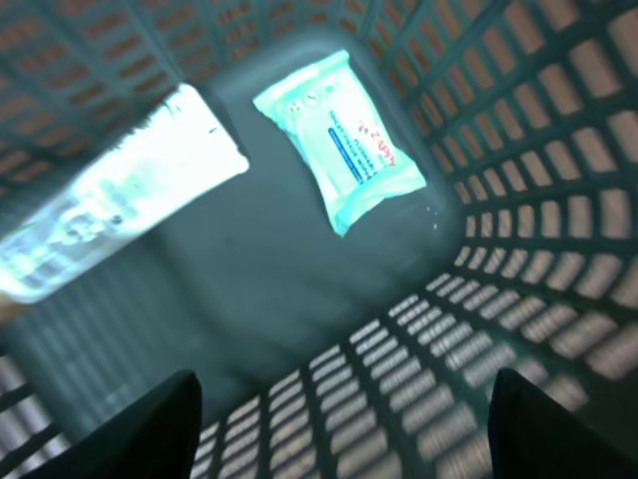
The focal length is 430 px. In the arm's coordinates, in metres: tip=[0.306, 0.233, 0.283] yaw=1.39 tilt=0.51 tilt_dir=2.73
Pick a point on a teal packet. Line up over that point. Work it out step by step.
Teal packet: at (317, 104)
Where the gripper would land: (294, 294)
Gap right in the image ~ 0.014 m
Gap up in the image ~ 0.151 m
Image right, in the arm's axes = (cos(yaw), sin(yaw)) = (cos(1.39), sin(1.39)) = (0.180, 0.984)
Image up, in the arm's axes = (-sin(yaw), cos(yaw)) = (-0.984, 0.180)
Move = gap right * image right + gap up * image up = 0.014 * (0.180, 0.984) + 0.151 * (-0.984, 0.180) = (-0.146, 0.041) m
New position = tip + move = (0.306, 0.233) + (-0.146, 0.041) = (0.160, 0.274) m
Distance to move = sqrt((-0.146)**2 + 0.041**2) = 0.152 m
Already lined up (within 0.02 m)? 0.152 >= 0.02, so no
